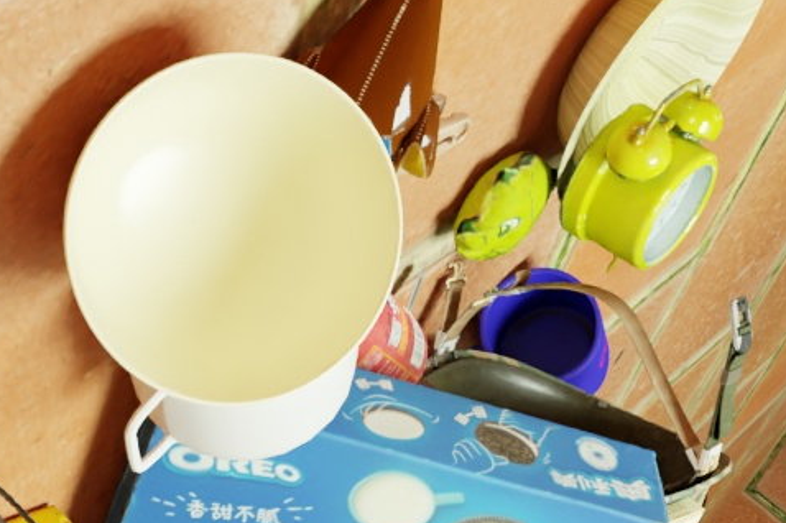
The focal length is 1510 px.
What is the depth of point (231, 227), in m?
0.497
